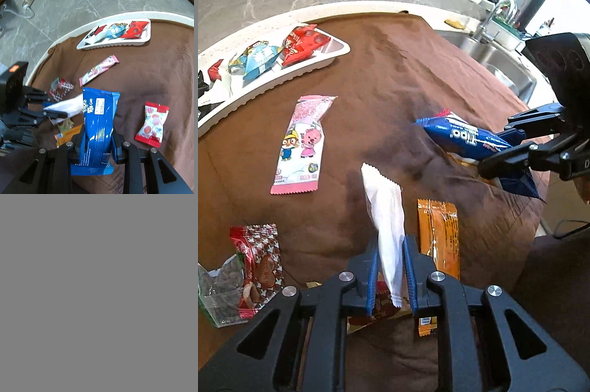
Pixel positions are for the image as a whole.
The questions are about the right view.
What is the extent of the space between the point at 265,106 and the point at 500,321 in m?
0.280

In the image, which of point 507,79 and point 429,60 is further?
point 507,79

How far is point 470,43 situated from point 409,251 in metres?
0.986

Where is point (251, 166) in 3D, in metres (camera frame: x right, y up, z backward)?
(-0.143, 0.029, -0.145)

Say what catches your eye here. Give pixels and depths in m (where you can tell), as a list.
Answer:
- clear wrapper (216, 289)
- red-and-white chocolate packet (258, 258): 0.105 m
- sink (502, 57): 0.688 m
- white tray (255, 90): 0.155 m
- pink cartoon packet (301, 145): 0.159 m
- white snack packet (386, 217): 0.119 m

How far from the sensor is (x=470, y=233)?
18.5cm

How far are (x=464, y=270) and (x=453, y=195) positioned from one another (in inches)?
3.22

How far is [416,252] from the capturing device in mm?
97

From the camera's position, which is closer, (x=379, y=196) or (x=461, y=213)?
(x=379, y=196)

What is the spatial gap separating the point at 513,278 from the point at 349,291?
0.211 meters

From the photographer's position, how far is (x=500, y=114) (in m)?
0.288

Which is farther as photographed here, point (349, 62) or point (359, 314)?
point (349, 62)

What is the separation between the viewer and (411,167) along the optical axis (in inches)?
7.62

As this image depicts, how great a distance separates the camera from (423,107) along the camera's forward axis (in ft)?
0.767

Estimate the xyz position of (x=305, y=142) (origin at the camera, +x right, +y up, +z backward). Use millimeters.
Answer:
(-86, 51, -159)

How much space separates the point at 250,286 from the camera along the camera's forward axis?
3.55 inches

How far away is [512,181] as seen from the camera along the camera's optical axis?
136 millimetres

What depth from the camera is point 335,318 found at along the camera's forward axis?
0.169ft
